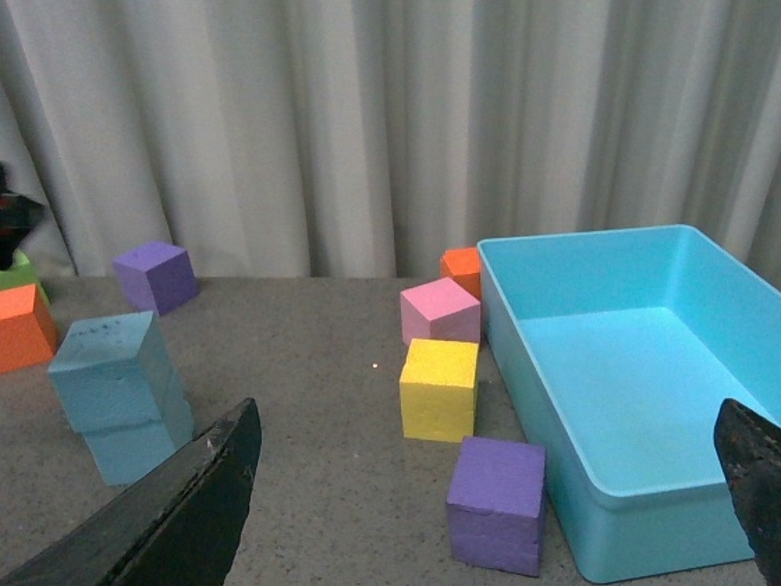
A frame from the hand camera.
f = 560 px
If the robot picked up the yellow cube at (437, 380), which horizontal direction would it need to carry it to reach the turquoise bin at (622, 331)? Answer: right
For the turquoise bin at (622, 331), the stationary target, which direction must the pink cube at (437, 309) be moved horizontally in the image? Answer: right
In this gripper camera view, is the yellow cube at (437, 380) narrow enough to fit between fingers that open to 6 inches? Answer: yes
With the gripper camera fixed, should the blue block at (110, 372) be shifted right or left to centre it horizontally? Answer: right
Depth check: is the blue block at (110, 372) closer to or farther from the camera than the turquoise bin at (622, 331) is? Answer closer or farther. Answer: closer
